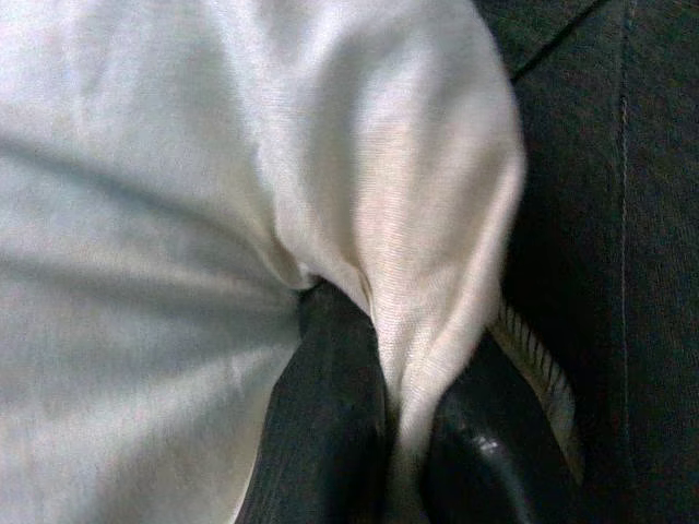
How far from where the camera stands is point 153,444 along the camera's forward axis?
0.071 meters

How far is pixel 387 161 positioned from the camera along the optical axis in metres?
0.067

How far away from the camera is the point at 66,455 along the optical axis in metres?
0.069

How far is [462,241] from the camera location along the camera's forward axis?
0.064m

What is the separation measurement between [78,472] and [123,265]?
3.3 cm

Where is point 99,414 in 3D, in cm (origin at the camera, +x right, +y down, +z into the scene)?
(-4.1, 2.5, 7.1)

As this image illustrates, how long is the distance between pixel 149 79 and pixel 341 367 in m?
0.056

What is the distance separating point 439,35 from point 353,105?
17 millimetres

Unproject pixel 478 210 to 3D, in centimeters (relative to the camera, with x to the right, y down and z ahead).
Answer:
(1.9, -0.7, 6.5)

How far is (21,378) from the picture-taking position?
70 mm

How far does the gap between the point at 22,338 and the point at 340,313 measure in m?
0.050

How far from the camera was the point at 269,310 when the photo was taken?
0.279 ft

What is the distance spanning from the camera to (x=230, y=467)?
7.5 cm

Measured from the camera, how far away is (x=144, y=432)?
0.071 m

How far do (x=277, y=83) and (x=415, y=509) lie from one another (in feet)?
0.220

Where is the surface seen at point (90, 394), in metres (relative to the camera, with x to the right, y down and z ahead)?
(-0.043, 0.022, 0.072)

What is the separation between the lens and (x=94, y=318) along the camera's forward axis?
0.074 metres

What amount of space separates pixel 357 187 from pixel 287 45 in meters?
0.025
